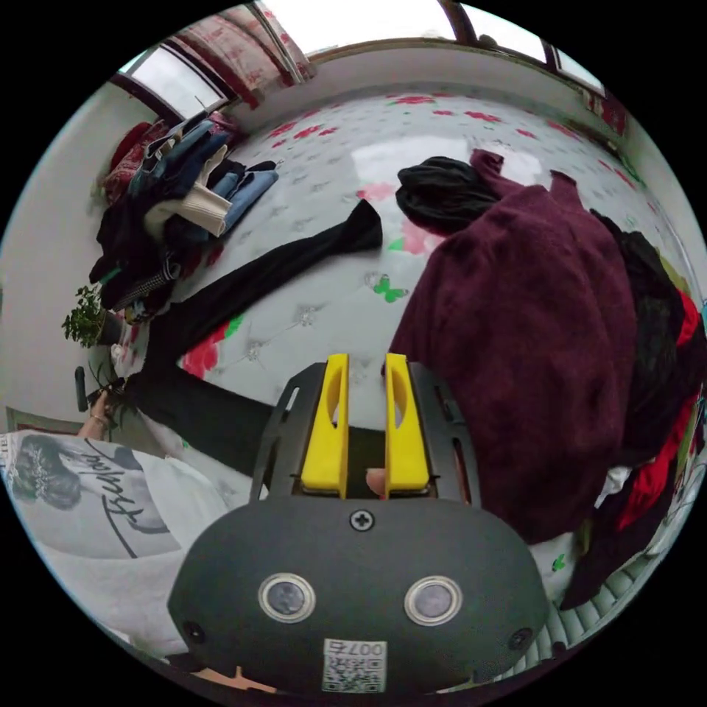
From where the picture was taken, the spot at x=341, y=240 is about 37.3 centimeters away.
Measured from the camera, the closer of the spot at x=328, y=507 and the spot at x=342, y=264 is the spot at x=328, y=507.
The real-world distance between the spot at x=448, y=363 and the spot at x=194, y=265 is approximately 89.2 centimeters.
